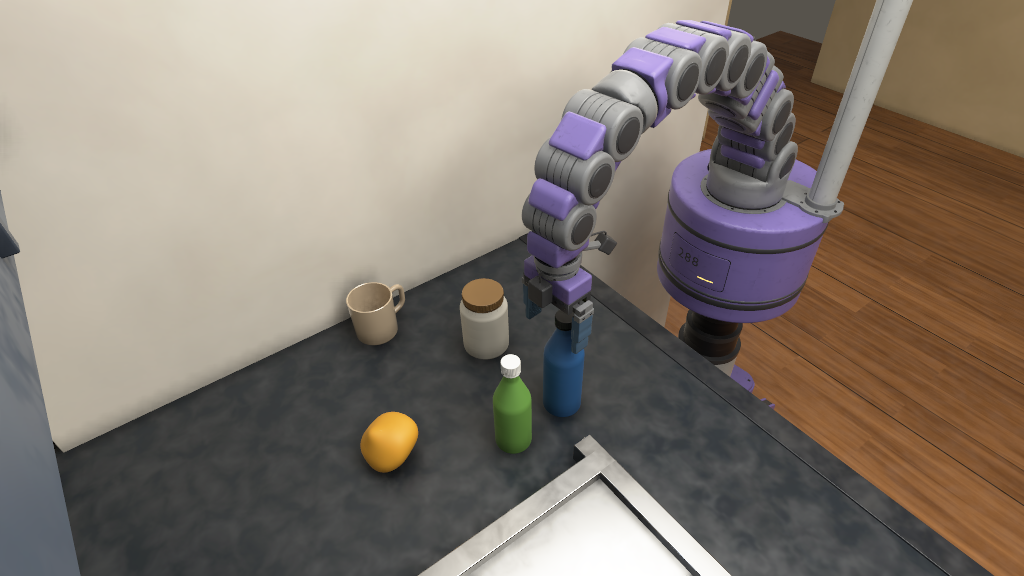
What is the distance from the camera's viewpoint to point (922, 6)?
11.626 ft

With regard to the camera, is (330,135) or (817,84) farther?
(817,84)

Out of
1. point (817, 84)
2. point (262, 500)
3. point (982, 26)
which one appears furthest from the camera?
point (817, 84)

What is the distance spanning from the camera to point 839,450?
207.8cm

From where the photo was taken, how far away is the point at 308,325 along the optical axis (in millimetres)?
1232

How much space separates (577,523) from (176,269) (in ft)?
2.477

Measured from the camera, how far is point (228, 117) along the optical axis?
0.927 meters

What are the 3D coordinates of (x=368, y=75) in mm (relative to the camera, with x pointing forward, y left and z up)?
(1027, 240, 355)

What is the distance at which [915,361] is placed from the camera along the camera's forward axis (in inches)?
93.01

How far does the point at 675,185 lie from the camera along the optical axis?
134.9cm

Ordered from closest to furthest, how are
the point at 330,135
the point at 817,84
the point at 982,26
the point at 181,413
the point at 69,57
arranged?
the point at 69,57 → the point at 330,135 → the point at 181,413 → the point at 982,26 → the point at 817,84

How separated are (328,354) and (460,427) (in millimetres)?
324

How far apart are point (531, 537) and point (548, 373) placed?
0.256 m

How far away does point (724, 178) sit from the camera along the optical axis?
1261 millimetres

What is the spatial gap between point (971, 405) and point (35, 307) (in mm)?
2713

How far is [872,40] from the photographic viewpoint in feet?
3.402

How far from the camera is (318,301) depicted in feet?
3.985

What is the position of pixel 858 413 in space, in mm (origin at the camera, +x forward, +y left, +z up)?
(2189, -1235, -447)

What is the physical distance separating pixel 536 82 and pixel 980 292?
96.24 inches

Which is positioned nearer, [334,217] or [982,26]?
[334,217]

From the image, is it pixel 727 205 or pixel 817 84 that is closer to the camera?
pixel 727 205

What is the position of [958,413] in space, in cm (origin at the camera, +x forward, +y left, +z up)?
(217.9, -158.4, -44.5)

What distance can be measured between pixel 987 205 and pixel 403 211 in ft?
10.677
